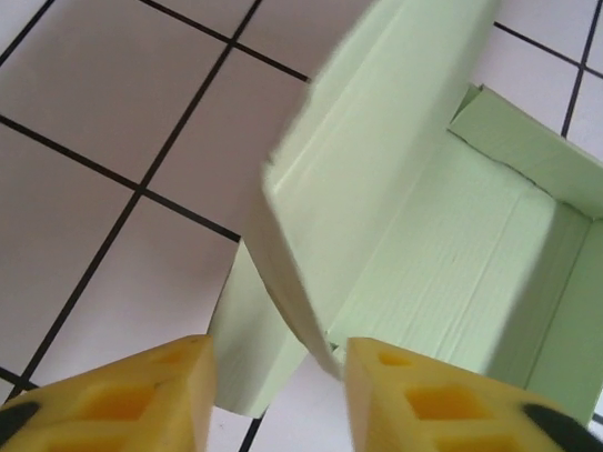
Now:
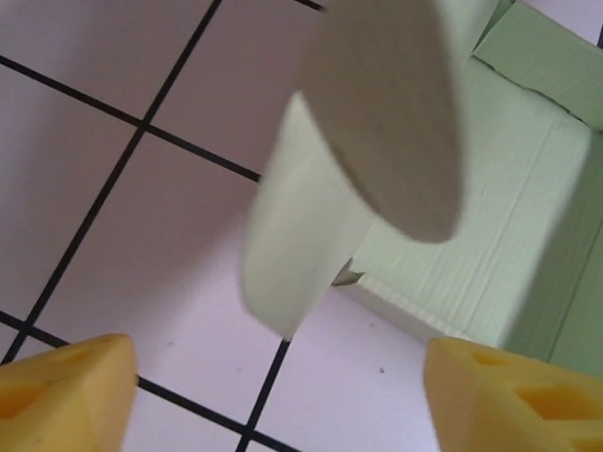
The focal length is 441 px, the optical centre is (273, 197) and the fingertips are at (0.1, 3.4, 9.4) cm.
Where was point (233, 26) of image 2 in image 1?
[228, 96]
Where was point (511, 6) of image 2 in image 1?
[479, 92]
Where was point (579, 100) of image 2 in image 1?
[543, 175]
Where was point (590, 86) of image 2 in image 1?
[552, 164]
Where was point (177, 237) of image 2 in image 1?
[168, 297]
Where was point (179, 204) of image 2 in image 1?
[171, 266]
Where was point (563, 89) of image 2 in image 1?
[529, 165]
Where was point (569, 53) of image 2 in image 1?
[532, 137]
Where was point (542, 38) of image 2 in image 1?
[508, 121]
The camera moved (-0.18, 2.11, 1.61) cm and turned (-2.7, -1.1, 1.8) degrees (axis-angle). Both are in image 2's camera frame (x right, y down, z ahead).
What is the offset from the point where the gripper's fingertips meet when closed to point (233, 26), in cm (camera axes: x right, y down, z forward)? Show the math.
Same point in image 1: (228, 96)
Lens distortion: small
Corrected for the turn = (228, 96) rotated by (2.7, 1.1, -1.8) degrees = (233, 75)
Disparity in y = 75 - 26 = 49 px
Pixels from centre = 75 - 197 = -122 px
Depth = (focal length * move down - pixels from centre * move ahead) / disparity = (441 * 2.11 - (-122) * 1.61) / 49 = (930.51 - (-196.42)) / 49 = 1126.93 / 49 = 23.0 cm
Right of the camera = (x - centre x) * depth / focal length = (233 - 273) * 23.0 / 441 = -2.1 cm
Down from the camera = (y - centre y) * depth / focal length = (26 - 197) * 23.0 / 441 = -8.9 cm
From the fingertips = (right, down, depth) - fingertips = (-2.1, -8.9, 23.0) - (0.1, 3.4, 9.4) = (-2.2, -12.3, 13.6) cm
Is that point where the fingertips would close? no
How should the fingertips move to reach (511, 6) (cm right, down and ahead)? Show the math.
Same point in image 1: (479, 92)
Lens distortion: small
Corrected for the turn = (479, 92) rotated by (2.7, 1.1, -1.8) degrees = (488, 62)
Disparity in y = 62 - 6 = 56 px
Pixels from centre = 62 - 197 = -135 px
Depth = (focal length * move down - pixels from centre * move ahead) / disparity = (441 * 2.11 - (-135) * 1.61) / 56 = (930.51 - (-217.35)) / 56 = 1147.86 / 56 = 20.5 cm
Right of the camera ~ 11.2 cm
Down from the camera ~ -9.0 cm
From the fingertips = (right, down, depth) - fingertips = (11.2, -9.0, 20.5) - (0.1, 3.4, 9.4) = (11.1, -12.4, 11.1) cm
Is that point where the fingertips would close? no
